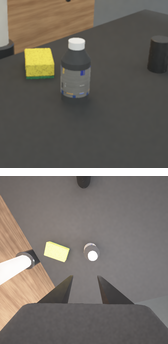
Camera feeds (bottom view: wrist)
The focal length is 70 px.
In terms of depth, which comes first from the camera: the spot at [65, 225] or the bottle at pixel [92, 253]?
the bottle at pixel [92, 253]
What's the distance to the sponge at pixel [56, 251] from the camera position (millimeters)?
about 315 mm
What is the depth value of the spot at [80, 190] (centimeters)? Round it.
about 27 cm
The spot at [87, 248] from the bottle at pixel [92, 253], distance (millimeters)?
about 34 mm
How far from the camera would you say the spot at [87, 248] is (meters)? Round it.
about 0.26 m
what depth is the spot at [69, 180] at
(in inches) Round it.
about 10 in
